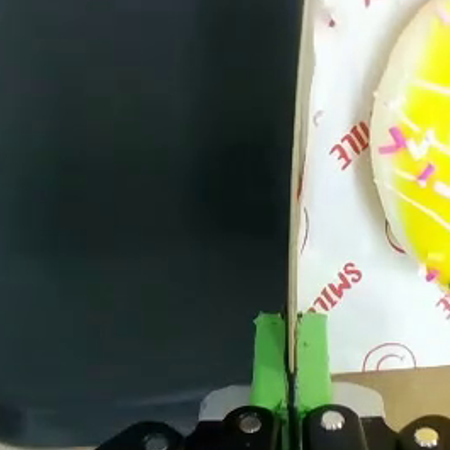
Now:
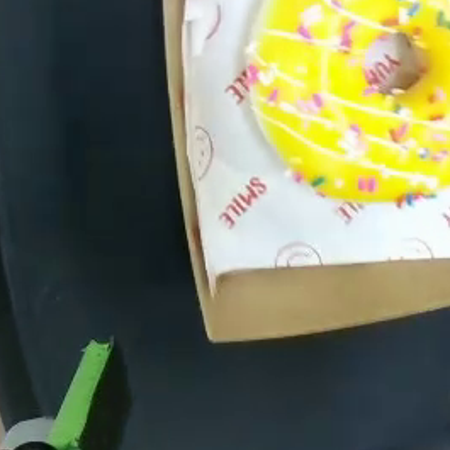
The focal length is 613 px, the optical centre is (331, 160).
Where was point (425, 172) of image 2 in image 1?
moved
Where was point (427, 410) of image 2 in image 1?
hidden
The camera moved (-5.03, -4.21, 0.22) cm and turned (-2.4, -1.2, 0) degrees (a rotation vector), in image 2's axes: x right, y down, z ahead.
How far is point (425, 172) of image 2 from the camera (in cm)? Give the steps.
Match in image 1: it moved, so can't triangulate
Depth by eye ≈ 19.4 cm
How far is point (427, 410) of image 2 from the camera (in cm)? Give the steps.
Match in image 1: hidden, so can't triangulate
Depth by eye ≈ 26.8 cm
